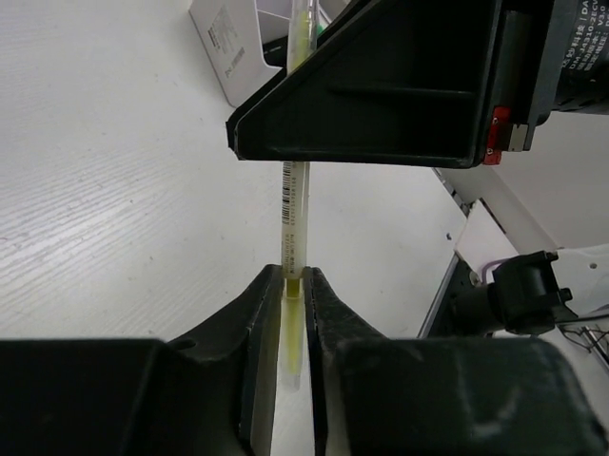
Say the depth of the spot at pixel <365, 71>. ~12cm
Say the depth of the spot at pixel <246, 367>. ~7cm
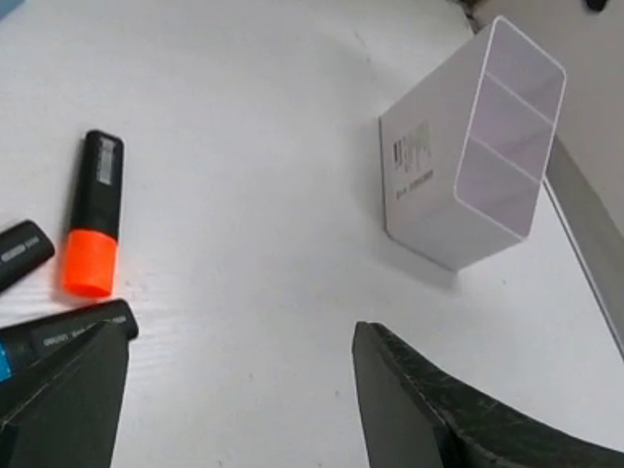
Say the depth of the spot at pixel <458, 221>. ~50cm
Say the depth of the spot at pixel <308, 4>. ~61cm
